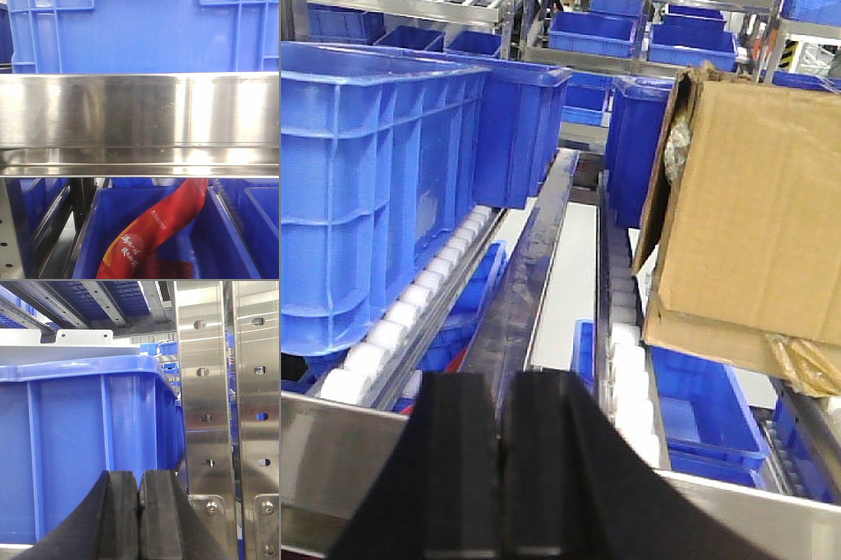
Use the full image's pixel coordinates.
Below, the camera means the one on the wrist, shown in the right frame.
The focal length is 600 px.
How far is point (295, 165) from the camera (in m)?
0.331
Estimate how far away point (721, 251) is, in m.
0.416
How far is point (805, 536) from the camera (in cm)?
27.9
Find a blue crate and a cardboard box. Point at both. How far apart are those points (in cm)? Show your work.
Blue crate: at (283, 177), depth ≈ 33.3 cm
Cardboard box: at (770, 214), depth ≈ 40.2 cm
Offset in the image plane ≈ 29.9 cm
Depth offset = 40.2 - 33.3 = 6.9 cm
Distance = √(offset in the image plane² + depth offset²) = √(29.9² + 6.9²) = 30.7 cm
